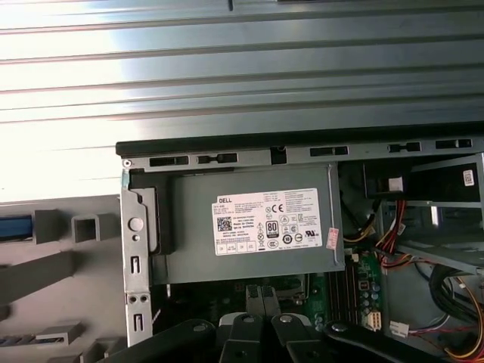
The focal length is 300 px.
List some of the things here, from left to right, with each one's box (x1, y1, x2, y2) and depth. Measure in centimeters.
1. blue plastic part: [0, 216, 33, 241], 30.1 cm
2. metal drive bay: [212, 188, 322, 256], 21.6 cm
3. black cable bundle: [429, 265, 478, 323], 32.3 cm

